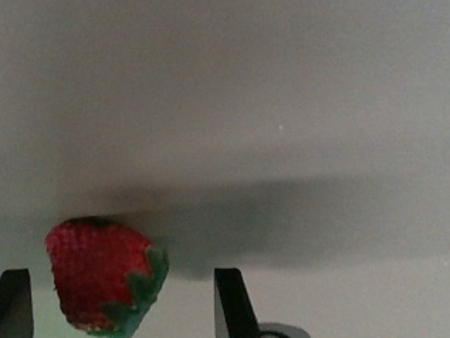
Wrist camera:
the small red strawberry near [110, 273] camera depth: 156 millimetres
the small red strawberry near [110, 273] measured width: 34 millimetres
